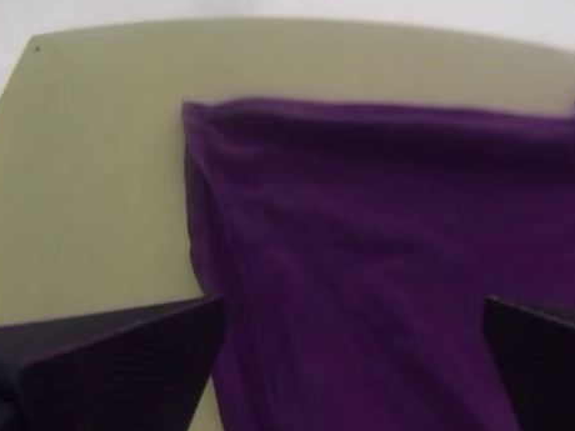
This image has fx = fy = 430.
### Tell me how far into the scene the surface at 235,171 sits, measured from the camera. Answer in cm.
32.4 centimeters

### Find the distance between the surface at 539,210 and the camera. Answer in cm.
30.4 centimeters

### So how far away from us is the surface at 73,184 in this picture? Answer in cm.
33.3 centimeters

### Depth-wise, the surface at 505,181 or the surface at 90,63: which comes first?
the surface at 505,181

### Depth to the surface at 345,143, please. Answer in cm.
32.6 centimeters

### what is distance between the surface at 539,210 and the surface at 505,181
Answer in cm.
3.7 centimeters

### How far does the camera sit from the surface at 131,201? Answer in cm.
32.4 centimeters

